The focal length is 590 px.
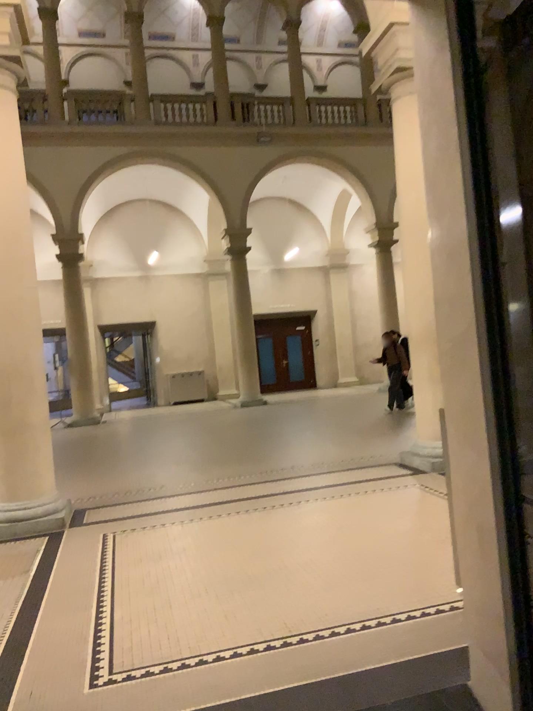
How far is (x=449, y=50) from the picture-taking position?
5.57 feet

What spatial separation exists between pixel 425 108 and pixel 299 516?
3.40 meters

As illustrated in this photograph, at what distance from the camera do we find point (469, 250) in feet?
5.16

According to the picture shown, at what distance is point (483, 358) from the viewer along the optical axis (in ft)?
5.03

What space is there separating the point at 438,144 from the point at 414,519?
3.05m

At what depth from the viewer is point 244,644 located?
272 centimetres

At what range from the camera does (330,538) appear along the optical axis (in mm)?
4082

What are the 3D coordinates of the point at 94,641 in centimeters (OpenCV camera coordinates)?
(-83, 143, 289)

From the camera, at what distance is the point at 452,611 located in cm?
285

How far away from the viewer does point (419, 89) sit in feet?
7.25

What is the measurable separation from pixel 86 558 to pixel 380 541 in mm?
2024

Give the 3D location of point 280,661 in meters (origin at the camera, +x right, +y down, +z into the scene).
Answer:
(0.07, 1.36, 2.56)

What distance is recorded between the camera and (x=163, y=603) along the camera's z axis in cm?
325

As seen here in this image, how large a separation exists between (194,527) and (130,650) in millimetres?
1870

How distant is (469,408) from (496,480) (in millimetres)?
627

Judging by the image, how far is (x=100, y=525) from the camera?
490 centimetres

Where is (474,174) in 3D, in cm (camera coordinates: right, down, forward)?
(52, -43, 148)

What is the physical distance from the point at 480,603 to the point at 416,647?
1.32 feet
